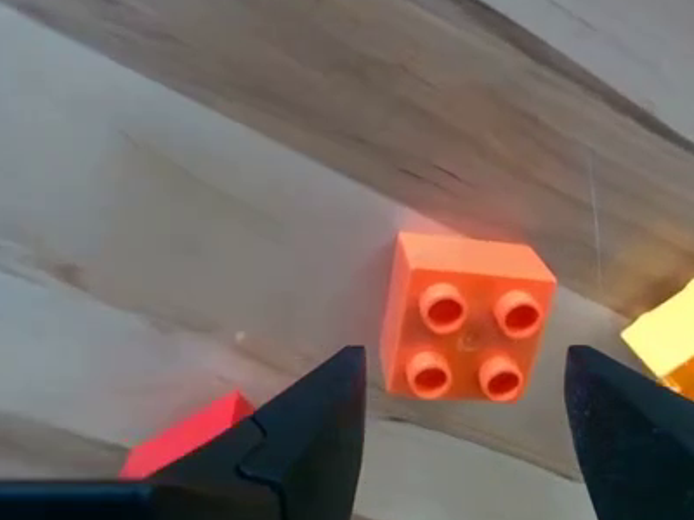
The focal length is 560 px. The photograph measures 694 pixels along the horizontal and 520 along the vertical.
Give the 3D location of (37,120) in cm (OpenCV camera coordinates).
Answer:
(-5.9, -2.7, 11.6)

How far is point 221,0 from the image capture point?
10.8 cm

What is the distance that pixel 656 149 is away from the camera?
0.399 feet

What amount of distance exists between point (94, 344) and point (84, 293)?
13mm

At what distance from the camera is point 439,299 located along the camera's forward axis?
10.9cm

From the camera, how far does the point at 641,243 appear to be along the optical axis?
0.430ft

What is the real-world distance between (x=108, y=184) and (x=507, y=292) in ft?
0.277

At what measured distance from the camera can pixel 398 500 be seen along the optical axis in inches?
6.35

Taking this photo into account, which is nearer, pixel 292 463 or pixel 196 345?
pixel 292 463

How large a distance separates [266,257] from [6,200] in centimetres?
5.2

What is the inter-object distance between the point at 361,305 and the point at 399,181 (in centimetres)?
3.2

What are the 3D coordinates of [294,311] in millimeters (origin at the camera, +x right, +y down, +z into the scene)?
(-12, 12, 135)

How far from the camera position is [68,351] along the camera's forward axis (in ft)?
0.448

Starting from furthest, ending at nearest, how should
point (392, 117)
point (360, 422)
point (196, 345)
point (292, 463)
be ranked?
point (196, 345), point (392, 117), point (360, 422), point (292, 463)

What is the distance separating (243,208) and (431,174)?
0.135 ft

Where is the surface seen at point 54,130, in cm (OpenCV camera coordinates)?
(-5.6, -2.5, 11.7)

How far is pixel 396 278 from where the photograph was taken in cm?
12.5

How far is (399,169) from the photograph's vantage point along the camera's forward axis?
0.400 ft

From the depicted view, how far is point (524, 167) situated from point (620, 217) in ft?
0.093

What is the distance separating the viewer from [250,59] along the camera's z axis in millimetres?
113

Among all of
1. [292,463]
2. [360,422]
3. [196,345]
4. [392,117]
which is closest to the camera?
[292,463]

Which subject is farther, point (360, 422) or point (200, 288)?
point (200, 288)
